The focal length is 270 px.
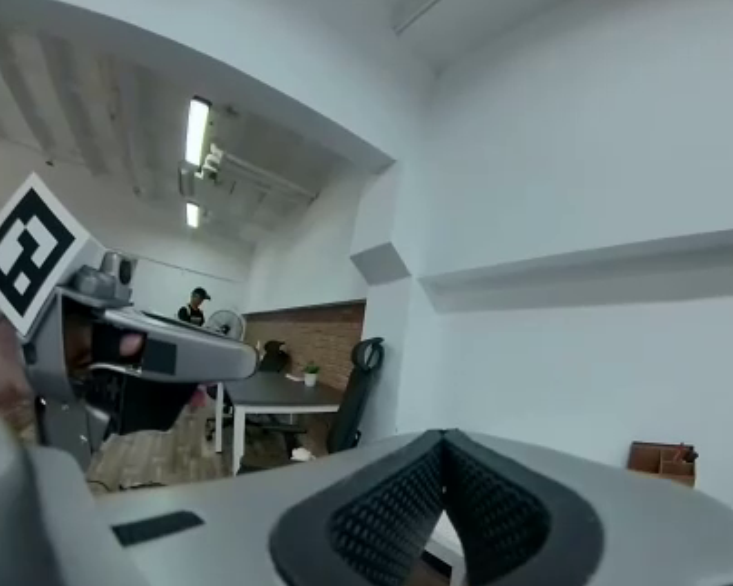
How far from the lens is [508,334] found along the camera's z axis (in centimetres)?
94.0

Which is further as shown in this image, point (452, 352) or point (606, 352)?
point (452, 352)

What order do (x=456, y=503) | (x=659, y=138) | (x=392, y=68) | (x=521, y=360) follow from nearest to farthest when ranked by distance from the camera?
(x=456, y=503) < (x=659, y=138) < (x=521, y=360) < (x=392, y=68)

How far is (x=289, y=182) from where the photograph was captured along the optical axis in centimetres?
302.7

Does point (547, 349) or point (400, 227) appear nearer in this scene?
point (547, 349)

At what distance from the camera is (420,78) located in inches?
58.22

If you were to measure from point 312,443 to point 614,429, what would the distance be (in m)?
2.078

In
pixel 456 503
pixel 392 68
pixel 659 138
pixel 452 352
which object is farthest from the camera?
pixel 392 68

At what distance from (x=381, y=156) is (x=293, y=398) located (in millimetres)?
1414

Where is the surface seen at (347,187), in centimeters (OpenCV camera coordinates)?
(-18.6, -90.4, 234.2)

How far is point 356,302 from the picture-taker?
1800mm

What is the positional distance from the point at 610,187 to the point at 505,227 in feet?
1.264

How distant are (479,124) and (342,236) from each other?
1304mm

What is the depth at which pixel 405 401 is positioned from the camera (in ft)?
3.729

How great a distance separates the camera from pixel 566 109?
73.4 cm

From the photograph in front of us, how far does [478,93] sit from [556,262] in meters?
1.051

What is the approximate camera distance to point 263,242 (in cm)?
495.4

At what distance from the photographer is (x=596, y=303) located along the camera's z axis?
0.679 meters

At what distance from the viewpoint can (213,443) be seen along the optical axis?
2.238 metres

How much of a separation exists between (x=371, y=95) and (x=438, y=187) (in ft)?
2.054

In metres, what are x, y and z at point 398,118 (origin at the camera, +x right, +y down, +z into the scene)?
(0.132, -0.953, 1.364)

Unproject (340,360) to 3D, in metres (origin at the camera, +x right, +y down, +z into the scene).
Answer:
(-0.199, 0.482, 1.994)

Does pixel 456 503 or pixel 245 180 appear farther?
pixel 245 180
